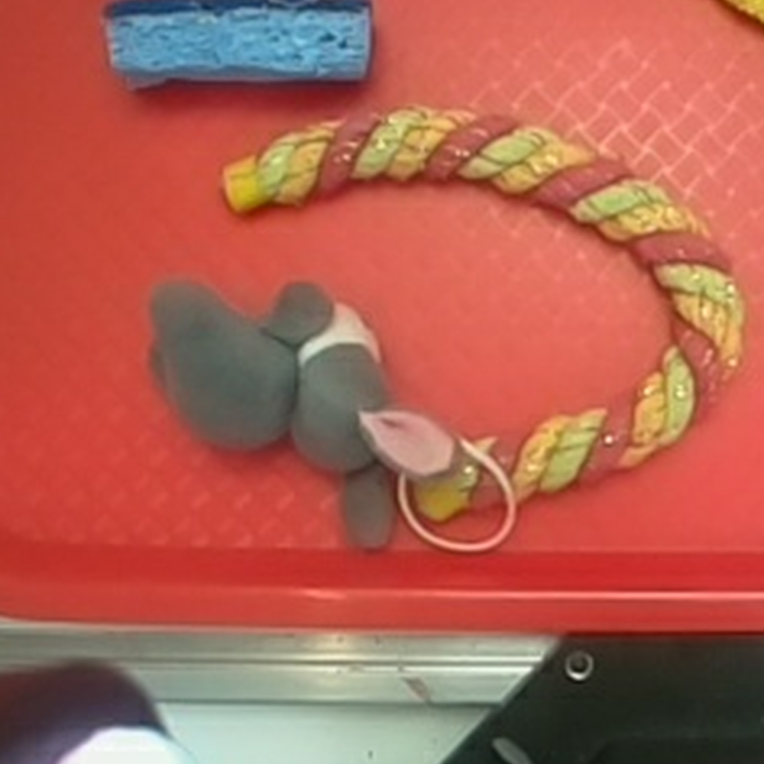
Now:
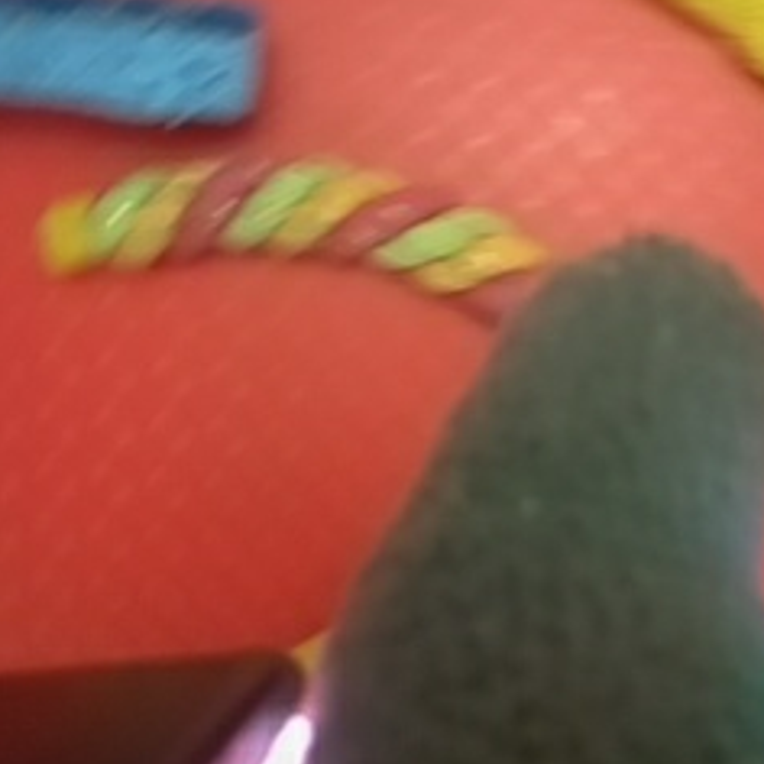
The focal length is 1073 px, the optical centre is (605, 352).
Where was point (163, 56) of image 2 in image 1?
[306, 31]
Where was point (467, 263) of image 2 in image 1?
[537, 164]
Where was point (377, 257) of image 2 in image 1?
[469, 168]
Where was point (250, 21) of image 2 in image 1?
[364, 3]
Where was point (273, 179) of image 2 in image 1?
[387, 122]
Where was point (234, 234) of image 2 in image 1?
[363, 165]
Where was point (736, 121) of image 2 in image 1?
[727, 51]
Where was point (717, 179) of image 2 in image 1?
[716, 95]
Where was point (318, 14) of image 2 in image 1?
[411, 7]
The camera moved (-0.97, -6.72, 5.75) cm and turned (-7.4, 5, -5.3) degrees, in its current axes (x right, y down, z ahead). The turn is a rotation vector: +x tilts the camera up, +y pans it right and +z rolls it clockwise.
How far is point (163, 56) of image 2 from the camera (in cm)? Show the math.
Same point in image 1: (306, 31)
Lens distortion: too large to triangulate
Depth ≈ 18.1 cm
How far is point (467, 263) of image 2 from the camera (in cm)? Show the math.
Same point in image 1: (537, 164)
Lens distortion: small
Corrected for the turn = (537, 164) rotated by (7.4, -5, 5.3) degrees = (464, 5)
Disparity in y = 5 - 263 = -258 px
Pixels from centre = 5 - 352 = -347 px
Depth = (focal length · move down - pixels from centre · move ahead) / disparity = (1073 · (-6.72) - (-347) · 5.75) / (-258) = (-7210.56 - (-1995.25)) / (-258) = -5215.31 / (-258) = 20.2 cm
